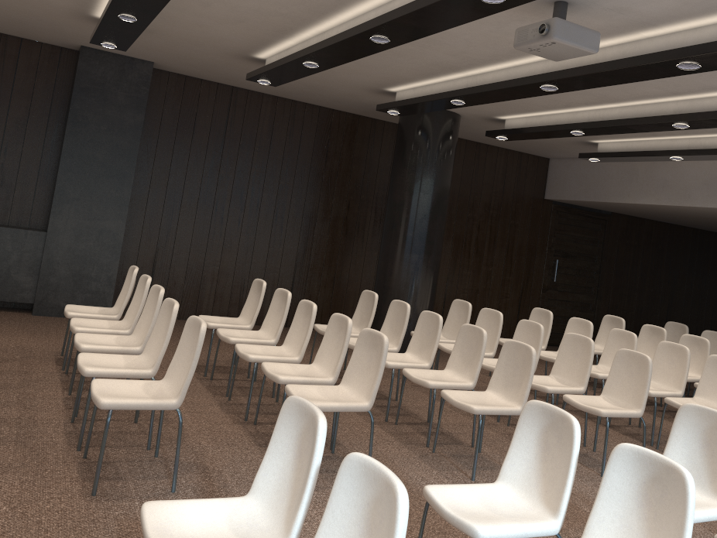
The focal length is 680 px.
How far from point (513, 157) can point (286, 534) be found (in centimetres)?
945

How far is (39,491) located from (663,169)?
8597 mm

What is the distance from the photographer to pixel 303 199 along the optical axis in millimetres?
9528

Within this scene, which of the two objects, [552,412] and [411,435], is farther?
[411,435]

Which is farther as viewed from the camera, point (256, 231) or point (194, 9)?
point (256, 231)

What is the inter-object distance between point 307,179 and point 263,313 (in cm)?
195

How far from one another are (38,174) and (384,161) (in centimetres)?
470

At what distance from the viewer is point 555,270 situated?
1167cm

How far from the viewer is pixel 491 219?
1102 cm

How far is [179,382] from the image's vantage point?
4.09 metres

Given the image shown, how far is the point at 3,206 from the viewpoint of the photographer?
786 cm

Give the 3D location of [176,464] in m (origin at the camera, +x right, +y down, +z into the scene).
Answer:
(-0.99, 1.05, 3.87)

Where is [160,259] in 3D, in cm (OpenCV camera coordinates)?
(-254, -12, 876)

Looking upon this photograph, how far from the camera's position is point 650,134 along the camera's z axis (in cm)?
799

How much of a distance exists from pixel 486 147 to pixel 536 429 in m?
8.05

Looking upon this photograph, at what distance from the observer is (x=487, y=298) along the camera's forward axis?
11173 mm

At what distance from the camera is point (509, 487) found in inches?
132

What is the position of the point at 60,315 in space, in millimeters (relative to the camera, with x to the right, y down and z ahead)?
(-3437, 526, 7953)

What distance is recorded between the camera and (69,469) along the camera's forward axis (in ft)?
13.0

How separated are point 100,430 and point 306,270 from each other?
5260 mm

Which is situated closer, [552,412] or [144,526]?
[144,526]

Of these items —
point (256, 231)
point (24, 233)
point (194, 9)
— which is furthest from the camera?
point (256, 231)

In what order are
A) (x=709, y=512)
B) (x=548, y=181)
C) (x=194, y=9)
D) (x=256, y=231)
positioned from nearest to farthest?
(x=709, y=512)
(x=194, y=9)
(x=256, y=231)
(x=548, y=181)
